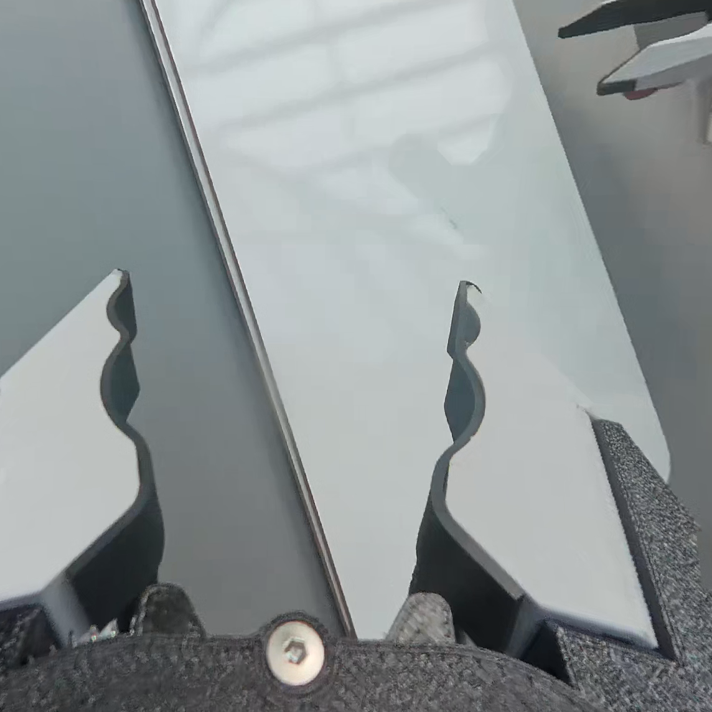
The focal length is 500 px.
Question: which one closer to camera, the surface at <126, 448> or the white board at <339, 134>? Answer in a sentence.
Answer: Looking at the surface at <126, 448> and the white board at <339, 134>, what sits nearer the lens is the surface at <126, 448>.

Question: From where this photo was taken, how far away is the surface at <48, 187>, in millimeters? Answer in a sentence.
Answer: Relative to the camera, the surface at <48, 187> sits at a depth of 151 mm.

Question: Using depth, how far is the surface at <496, 414> from the white board at <339, 134>, in millimeters? Answer in a sentence.
Answer: The estimated distance from the white board at <339, 134> to the surface at <496, 414> is 171 mm.

Question: How distant is the surface at <312, 175> from the surface at <126, 448>, in millimeters? Answer in a sentence.
Answer: The distance separating the surface at <126, 448> and the surface at <312, 175> is roughly 161 mm.

Question: Which one is more distant from the lens: the surface at <496, 414> or the surface at <512, 313>? Answer in a sentence.
Answer: Checking the surface at <496, 414> against the surface at <512, 313>, the farther from the camera turns out to be the surface at <512, 313>.

Question: Report the point-to-point distance between the surface at <257, 494> and the surface at <467, 430>. Answer in millimeters. Answer in a sentence.
Answer: The direct distance between the surface at <257, 494> and the surface at <467, 430> works out to 111 mm.

